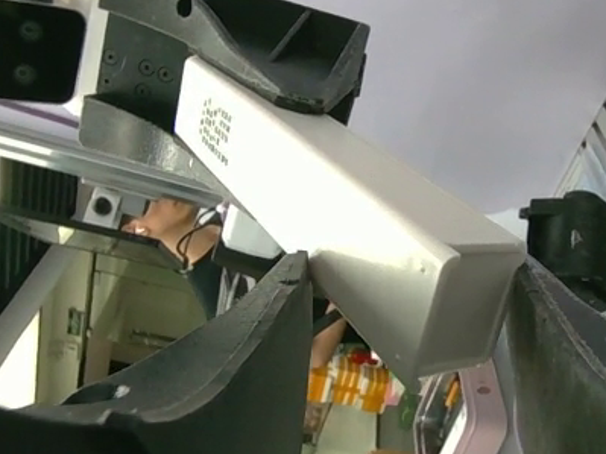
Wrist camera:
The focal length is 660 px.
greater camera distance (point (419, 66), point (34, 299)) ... point (34, 299)
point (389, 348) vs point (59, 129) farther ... point (59, 129)
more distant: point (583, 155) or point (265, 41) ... point (583, 155)
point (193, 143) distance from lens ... 0.223m
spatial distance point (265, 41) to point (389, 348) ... 0.147m
